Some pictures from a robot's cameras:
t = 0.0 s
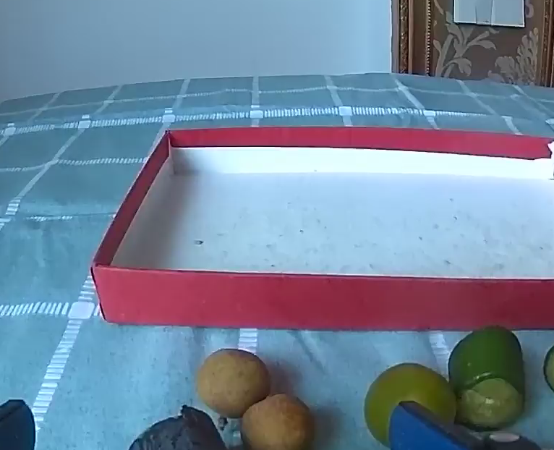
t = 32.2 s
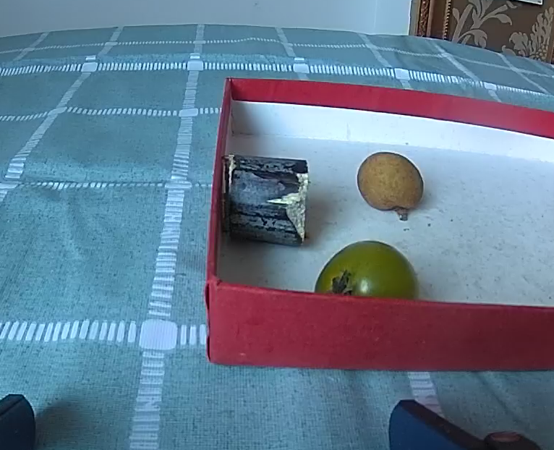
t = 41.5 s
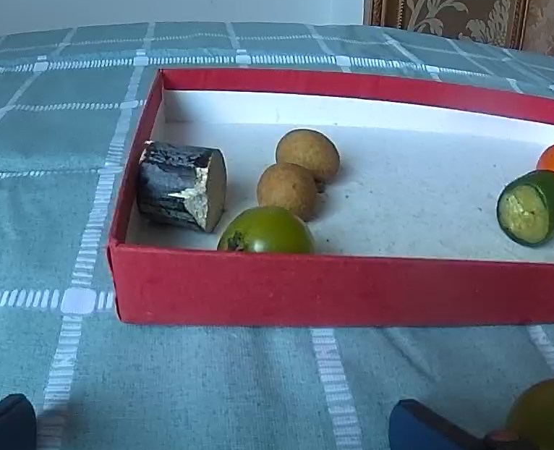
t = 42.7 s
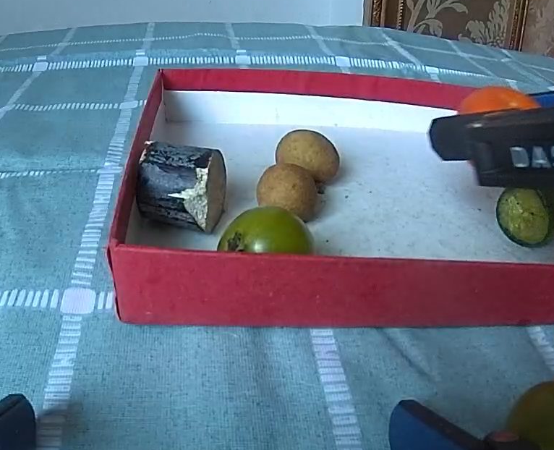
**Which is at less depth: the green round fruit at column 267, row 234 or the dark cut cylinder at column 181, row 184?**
The nearer one is the green round fruit.

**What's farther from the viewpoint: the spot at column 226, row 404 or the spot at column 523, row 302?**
It would be the spot at column 523, row 302.

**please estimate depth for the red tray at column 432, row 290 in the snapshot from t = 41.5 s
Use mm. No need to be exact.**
That's 180 millimetres.

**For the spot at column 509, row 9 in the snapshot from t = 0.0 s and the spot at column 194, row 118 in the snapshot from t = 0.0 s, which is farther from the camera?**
The spot at column 509, row 9 in the snapshot from t = 0.0 s.

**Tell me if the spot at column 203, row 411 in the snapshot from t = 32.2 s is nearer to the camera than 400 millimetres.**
yes

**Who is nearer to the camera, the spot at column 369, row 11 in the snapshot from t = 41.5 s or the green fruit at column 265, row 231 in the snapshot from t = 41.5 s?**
It's the green fruit at column 265, row 231 in the snapshot from t = 41.5 s.

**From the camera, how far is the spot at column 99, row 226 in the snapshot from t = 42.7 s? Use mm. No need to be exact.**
Roughly 234 millimetres.

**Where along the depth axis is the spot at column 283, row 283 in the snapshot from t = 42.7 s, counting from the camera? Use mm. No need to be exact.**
It's 173 millimetres away.

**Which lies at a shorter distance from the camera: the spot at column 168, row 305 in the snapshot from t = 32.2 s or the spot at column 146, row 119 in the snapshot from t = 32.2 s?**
Going with the spot at column 168, row 305 in the snapshot from t = 32.2 s.

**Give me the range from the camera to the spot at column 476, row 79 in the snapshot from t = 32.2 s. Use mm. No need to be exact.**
495 millimetres or so.

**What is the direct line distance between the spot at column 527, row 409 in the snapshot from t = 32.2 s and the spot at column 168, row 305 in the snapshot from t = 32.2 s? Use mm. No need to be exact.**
~134 millimetres

